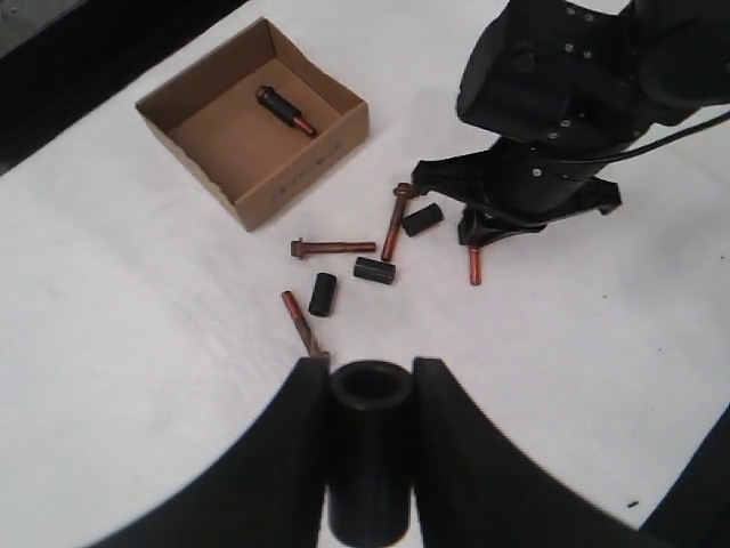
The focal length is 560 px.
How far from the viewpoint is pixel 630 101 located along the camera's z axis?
0.27 meters

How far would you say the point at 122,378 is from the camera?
462 mm

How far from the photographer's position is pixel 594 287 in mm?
480

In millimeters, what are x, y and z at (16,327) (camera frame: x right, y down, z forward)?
(-299, 66, 487)

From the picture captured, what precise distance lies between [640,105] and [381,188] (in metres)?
0.28

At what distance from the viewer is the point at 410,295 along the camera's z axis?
1.587 ft

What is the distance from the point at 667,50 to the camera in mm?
239

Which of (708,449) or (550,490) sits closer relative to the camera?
(550,490)

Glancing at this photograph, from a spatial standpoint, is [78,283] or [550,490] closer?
[550,490]

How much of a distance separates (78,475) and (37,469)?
0.03 metres

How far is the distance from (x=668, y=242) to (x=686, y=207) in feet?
0.13

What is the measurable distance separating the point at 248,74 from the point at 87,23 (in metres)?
0.19

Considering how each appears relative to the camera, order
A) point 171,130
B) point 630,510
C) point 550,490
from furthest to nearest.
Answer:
1. point 171,130
2. point 630,510
3. point 550,490

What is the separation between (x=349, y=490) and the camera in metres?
0.10

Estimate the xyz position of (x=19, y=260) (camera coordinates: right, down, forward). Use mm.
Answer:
(-314, 10, 517)

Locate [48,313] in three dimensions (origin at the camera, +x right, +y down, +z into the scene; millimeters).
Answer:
(-274, 55, 491)

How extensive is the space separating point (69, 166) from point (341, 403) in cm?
55.7

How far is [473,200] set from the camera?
1.297 ft

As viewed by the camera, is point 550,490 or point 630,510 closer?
point 550,490

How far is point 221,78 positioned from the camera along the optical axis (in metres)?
0.56

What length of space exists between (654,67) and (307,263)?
1.055ft

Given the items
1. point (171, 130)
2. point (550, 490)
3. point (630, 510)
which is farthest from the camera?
point (171, 130)

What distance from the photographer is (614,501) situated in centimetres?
40.8
